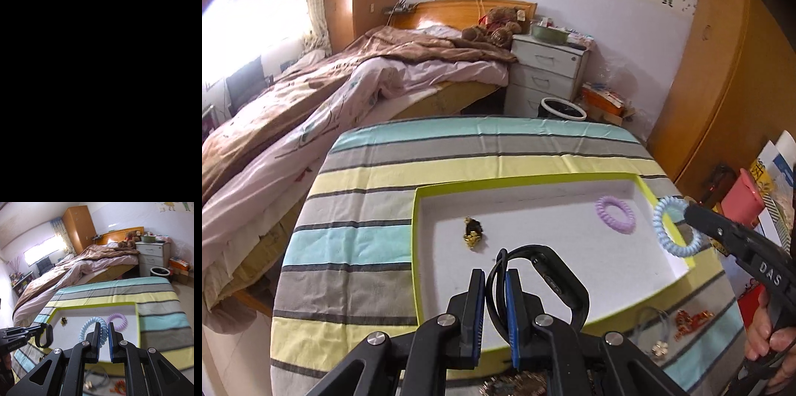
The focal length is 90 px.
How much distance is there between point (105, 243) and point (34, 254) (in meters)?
2.137

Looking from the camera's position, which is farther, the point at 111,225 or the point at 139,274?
the point at 111,225

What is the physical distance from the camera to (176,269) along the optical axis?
85.3cm

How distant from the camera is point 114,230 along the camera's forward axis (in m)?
1.636

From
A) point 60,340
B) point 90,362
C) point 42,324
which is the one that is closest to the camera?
point 90,362

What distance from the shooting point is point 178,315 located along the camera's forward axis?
0.167m

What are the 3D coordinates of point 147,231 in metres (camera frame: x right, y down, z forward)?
(0.813, -1.165, 1.066)

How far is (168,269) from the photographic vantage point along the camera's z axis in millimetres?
900

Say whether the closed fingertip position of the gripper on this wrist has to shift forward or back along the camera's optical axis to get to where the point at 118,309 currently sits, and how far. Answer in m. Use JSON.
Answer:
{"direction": "forward", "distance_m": 0.120}

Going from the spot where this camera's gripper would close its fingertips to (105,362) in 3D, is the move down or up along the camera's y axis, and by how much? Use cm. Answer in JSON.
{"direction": "down", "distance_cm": 7.2}

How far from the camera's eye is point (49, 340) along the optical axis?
6.56 inches

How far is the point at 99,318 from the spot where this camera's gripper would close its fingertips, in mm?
15

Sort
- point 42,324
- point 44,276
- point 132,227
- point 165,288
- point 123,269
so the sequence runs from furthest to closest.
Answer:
point 44,276 > point 132,227 > point 123,269 > point 165,288 > point 42,324

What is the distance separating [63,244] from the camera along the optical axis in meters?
2.423

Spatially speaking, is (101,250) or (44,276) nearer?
(101,250)

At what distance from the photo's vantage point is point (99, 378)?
0.131 metres

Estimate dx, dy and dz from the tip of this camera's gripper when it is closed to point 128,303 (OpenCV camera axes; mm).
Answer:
(71, -29, 104)

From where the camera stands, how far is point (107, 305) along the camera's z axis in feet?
0.833

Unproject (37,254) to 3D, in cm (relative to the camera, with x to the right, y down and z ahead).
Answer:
(-187.8, -138.3, 216.5)

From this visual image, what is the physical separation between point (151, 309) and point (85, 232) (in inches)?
100.58

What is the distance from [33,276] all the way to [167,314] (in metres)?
2.932

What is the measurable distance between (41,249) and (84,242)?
140.6 centimetres

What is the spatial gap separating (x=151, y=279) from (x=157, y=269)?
82.6 cm

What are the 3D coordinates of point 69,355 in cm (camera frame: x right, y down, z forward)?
(-2.3, 4.5, 6.3)

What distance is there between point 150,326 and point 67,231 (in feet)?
10.184

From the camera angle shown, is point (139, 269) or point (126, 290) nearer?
point (126, 290)

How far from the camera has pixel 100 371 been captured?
142mm
